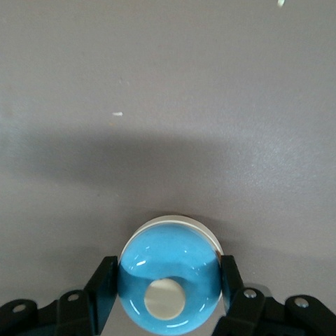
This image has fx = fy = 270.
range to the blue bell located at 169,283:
129 millimeters.
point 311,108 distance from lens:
168 millimeters.
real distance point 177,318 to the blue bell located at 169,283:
20 millimeters.
